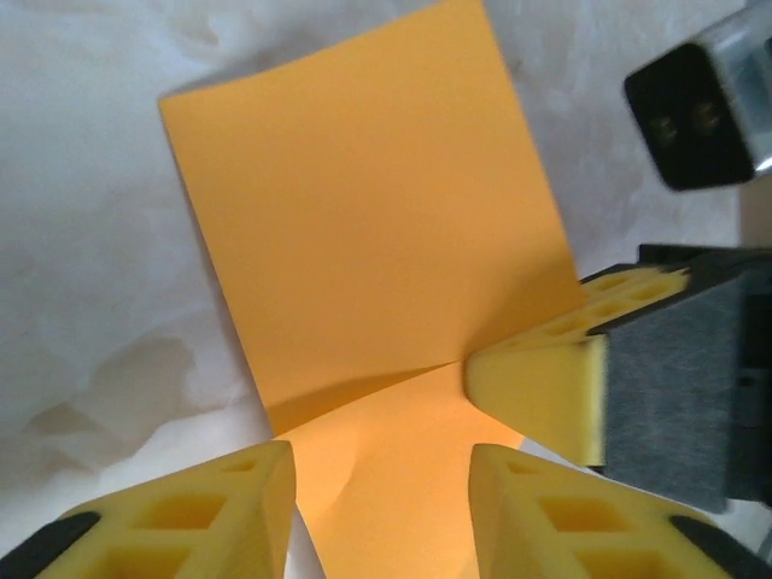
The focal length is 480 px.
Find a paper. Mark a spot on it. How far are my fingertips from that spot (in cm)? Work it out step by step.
Where the fingertips would meet: at (382, 466), depth ≈ 9.4 cm
Paper: at (368, 189), depth ≈ 13.7 cm
Ahead = object depth - fingertip depth = 13.7 - 9.4 = 4.3 cm
Right of the fingertips ≈ -0.4 cm
Down from the fingertips ≈ -6.4 cm
Straight-line distance = √(ahead² + right² + down²) = √(4.3² + (-0.4)² + (-6.4)²) = 7.7 cm
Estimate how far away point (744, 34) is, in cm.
11.3
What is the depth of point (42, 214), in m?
0.117
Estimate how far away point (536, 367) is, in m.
0.118
